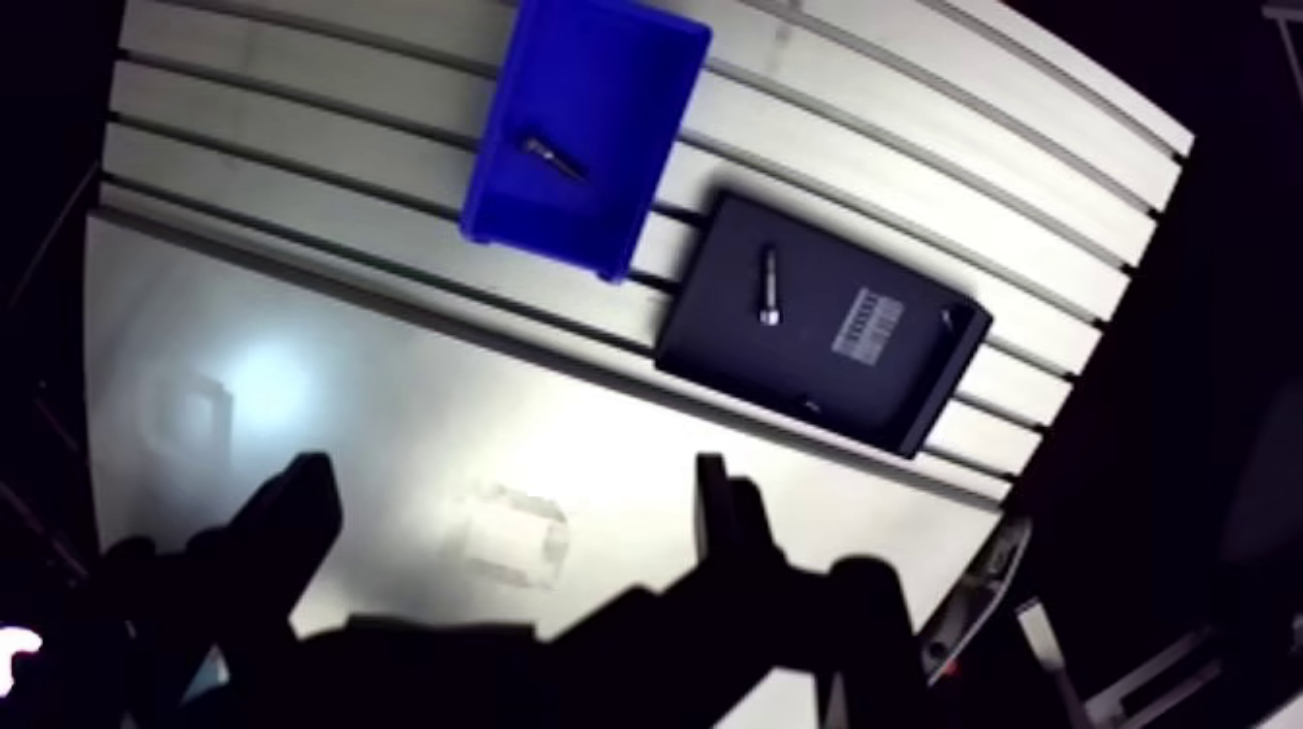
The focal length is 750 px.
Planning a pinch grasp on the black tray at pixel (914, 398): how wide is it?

It measures about 13.1cm.

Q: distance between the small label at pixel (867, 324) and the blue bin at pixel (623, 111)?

approx 22.2cm

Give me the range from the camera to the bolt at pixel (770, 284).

It's roughly 48.4cm from the lens.

